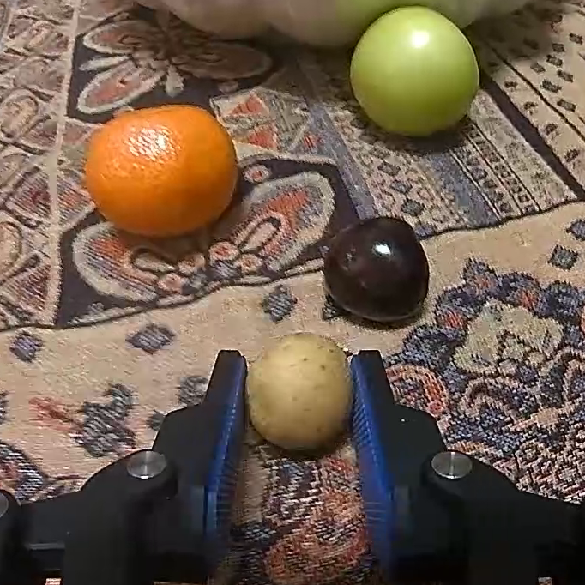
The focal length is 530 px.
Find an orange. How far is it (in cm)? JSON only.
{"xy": [163, 165], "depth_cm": 14.4}
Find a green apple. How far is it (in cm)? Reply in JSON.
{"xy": [415, 73], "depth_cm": 17.1}
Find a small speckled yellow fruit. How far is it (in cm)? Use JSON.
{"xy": [301, 378], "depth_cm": 10.7}
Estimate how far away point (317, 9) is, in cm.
18.4
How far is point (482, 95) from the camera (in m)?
0.213
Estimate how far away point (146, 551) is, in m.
0.060
